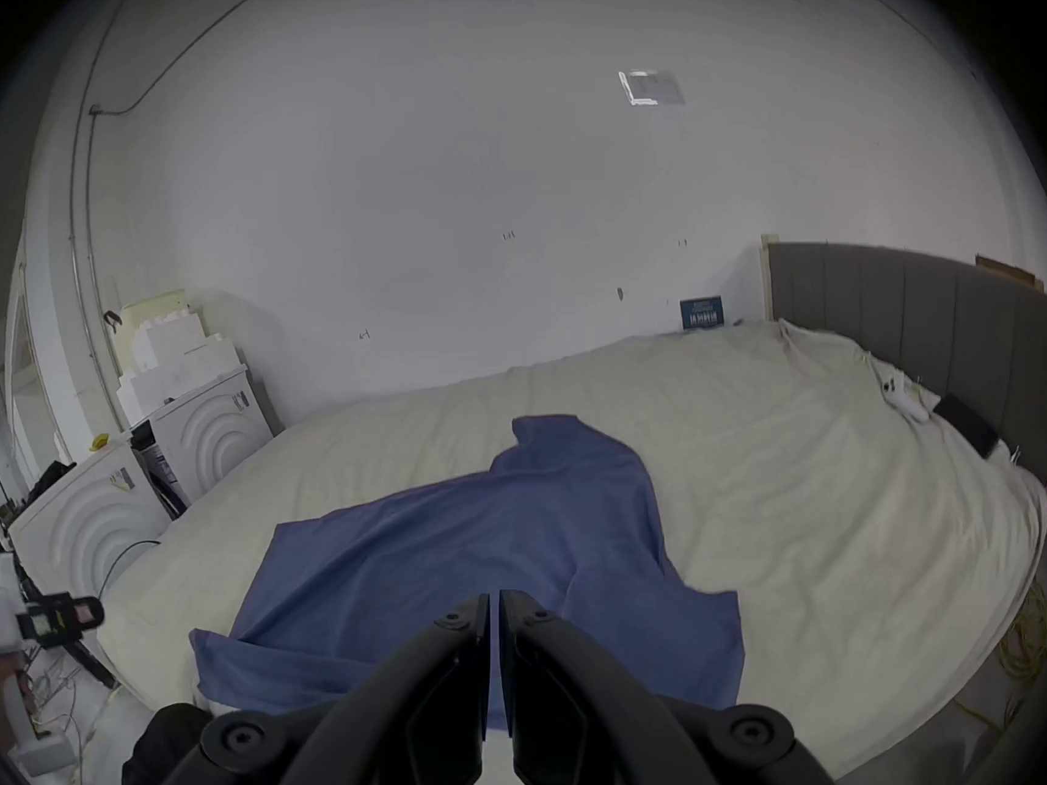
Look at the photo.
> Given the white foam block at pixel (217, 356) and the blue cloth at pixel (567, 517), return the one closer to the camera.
Of the white foam block at pixel (217, 356) and the blue cloth at pixel (567, 517), the lower depth value goes to the blue cloth.
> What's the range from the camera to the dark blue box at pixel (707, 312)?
The dark blue box at pixel (707, 312) lies at roughly 110cm from the camera.
